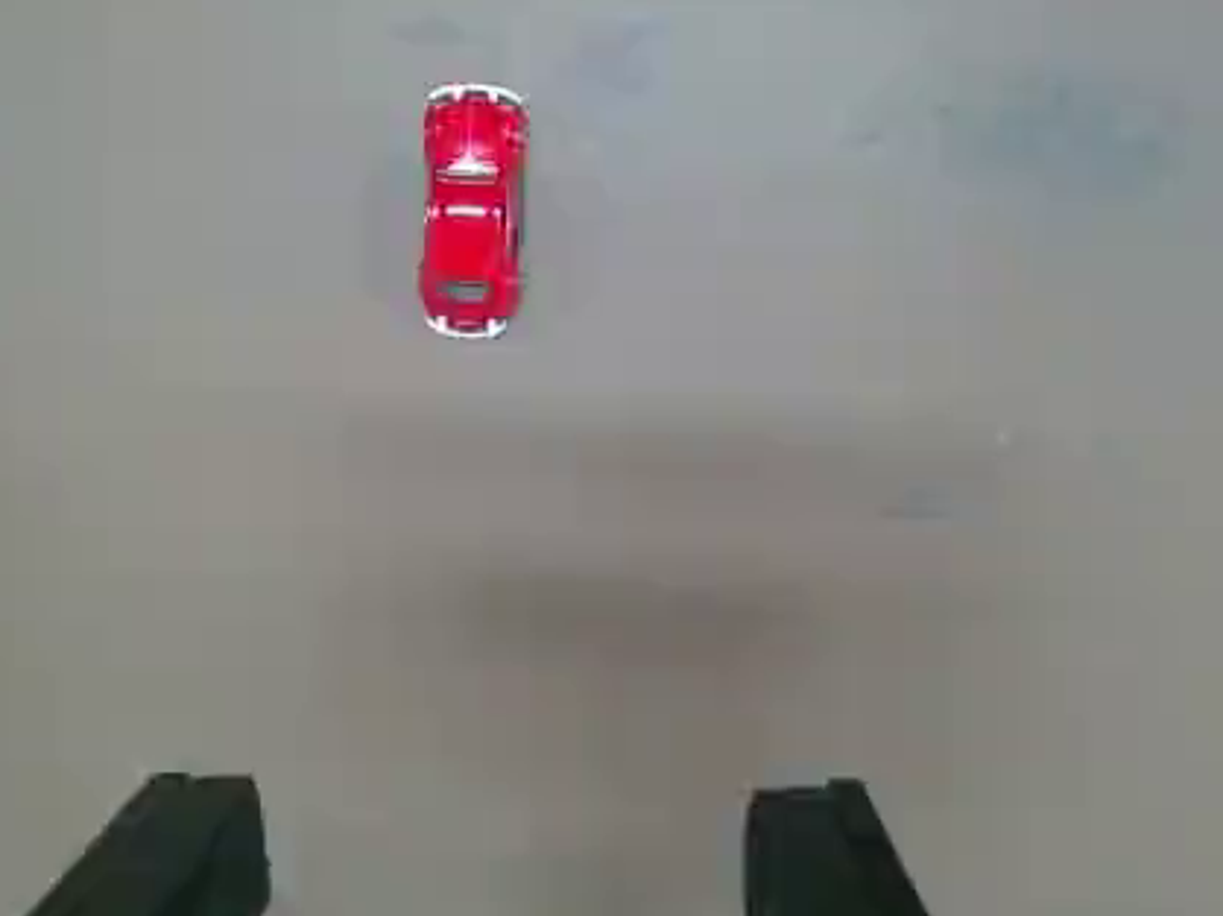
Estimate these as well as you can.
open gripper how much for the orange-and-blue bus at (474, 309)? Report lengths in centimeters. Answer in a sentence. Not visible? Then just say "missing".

missing

